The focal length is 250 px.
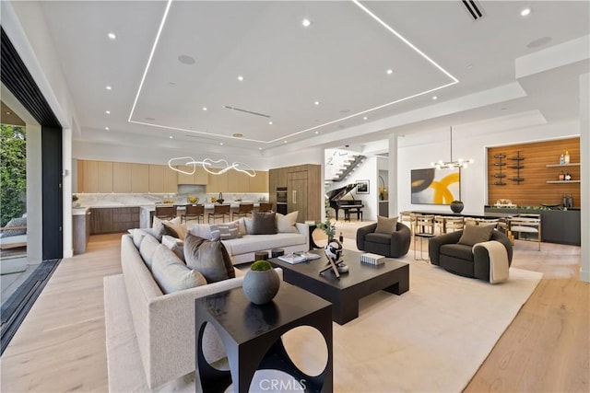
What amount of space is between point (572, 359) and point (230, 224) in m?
4.27

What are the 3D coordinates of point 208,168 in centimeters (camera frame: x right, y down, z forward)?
(-344, -111, 1005)

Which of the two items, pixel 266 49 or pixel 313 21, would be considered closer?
pixel 313 21

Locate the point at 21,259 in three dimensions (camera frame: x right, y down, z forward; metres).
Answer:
(-4.93, 1.13, 4.54)

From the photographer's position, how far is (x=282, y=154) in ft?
35.0

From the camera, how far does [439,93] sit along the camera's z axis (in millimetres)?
4863

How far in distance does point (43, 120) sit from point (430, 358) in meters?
6.45

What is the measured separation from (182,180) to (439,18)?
28.8 feet

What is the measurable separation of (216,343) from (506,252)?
3.93 metres

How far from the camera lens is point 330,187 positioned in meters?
13.3

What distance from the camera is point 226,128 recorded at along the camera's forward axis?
755 centimetres

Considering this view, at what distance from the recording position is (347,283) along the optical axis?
2.56 m

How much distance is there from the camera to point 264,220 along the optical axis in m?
4.86

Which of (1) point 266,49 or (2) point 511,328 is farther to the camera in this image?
(1) point 266,49

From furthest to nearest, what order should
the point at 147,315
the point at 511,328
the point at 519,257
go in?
the point at 519,257 > the point at 511,328 > the point at 147,315

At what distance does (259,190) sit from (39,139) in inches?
290

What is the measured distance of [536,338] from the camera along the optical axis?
2189 millimetres

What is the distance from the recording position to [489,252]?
3354 mm

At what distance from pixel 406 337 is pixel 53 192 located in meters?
6.14

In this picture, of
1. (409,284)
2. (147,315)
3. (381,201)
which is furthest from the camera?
(381,201)

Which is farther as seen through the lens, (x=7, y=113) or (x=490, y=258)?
(x=7, y=113)

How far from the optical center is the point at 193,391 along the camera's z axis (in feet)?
5.29

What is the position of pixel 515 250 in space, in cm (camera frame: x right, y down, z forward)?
(466, 115, 531)
